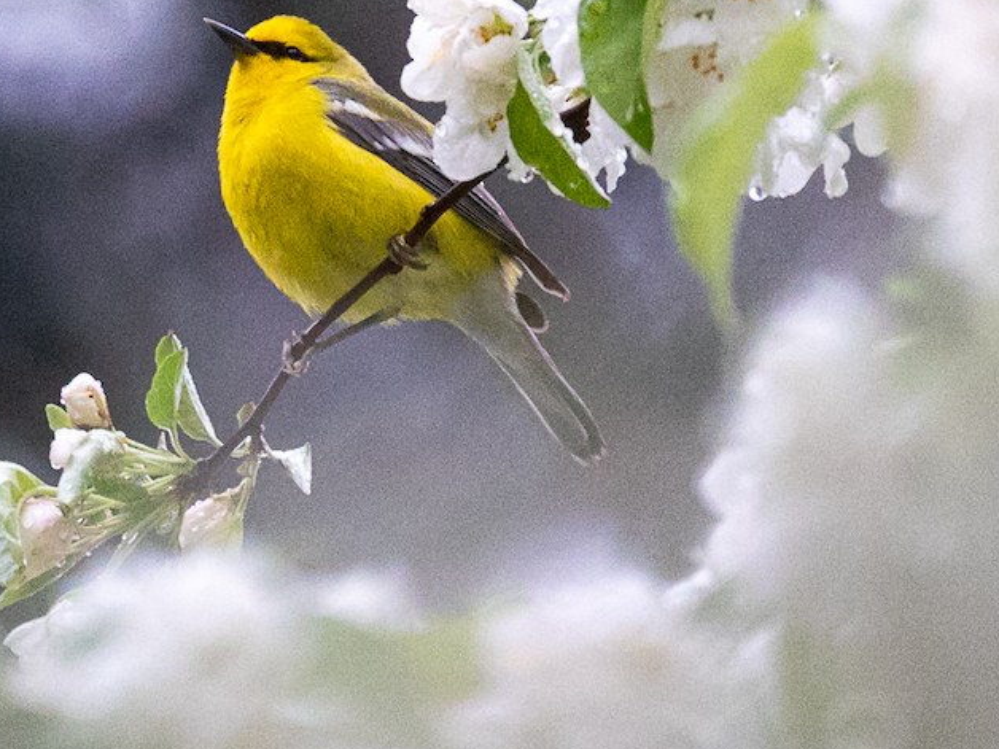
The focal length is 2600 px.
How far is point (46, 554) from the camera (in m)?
0.497
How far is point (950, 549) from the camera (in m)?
0.348
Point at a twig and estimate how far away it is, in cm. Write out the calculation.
Location: (336, 310)
Endpoints: (191, 474), (500, 161)
Span in pixels = √((500 - 191)² + (474 - 161)²) = 440 px
True span ≈ 8.5 cm
Depth = focal length × true span / span in pixels = 2600 × 8.5 / 440 = 50.2 cm
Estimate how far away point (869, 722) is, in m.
0.360
